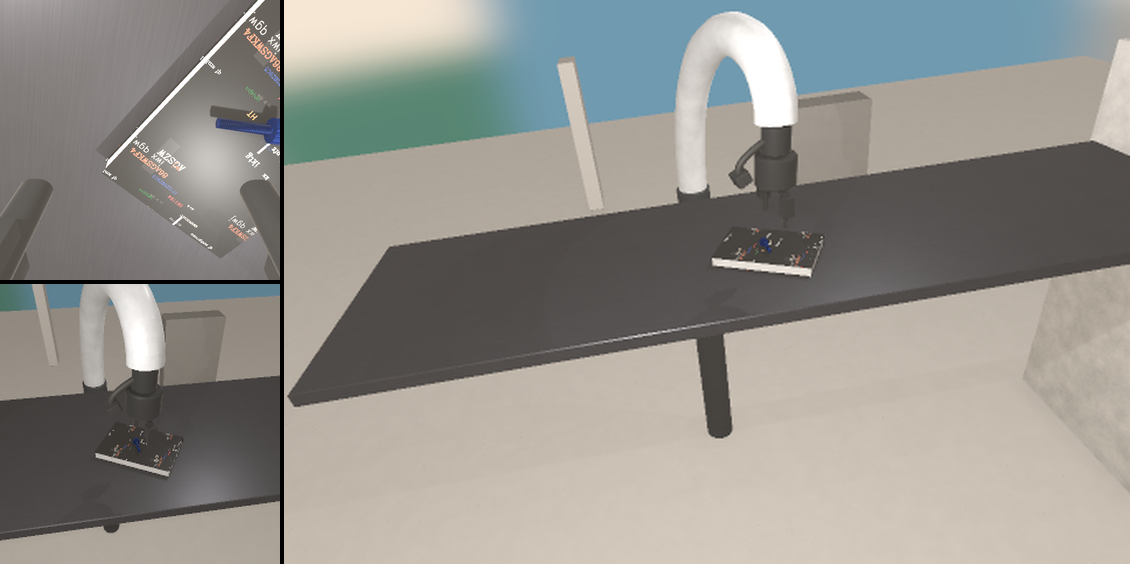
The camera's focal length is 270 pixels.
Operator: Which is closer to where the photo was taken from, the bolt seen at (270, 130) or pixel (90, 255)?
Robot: the bolt seen at (270, 130)
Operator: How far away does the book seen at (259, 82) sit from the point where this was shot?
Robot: 195 millimeters
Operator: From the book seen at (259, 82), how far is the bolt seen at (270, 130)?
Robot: 35 millimeters
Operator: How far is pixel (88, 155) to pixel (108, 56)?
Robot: 88 millimeters
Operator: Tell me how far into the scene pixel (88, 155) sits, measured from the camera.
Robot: 245 millimeters
